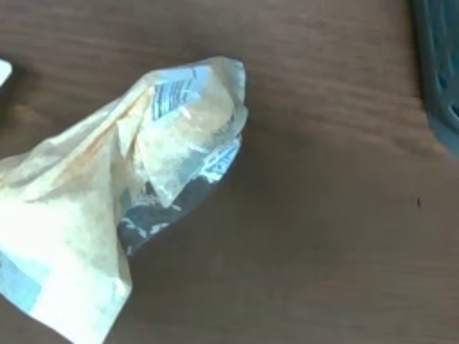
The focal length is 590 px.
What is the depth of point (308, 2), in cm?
44.6
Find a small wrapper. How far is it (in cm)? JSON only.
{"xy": [69, 204], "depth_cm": 31.5}
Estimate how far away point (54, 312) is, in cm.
31.4
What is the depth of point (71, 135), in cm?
36.0
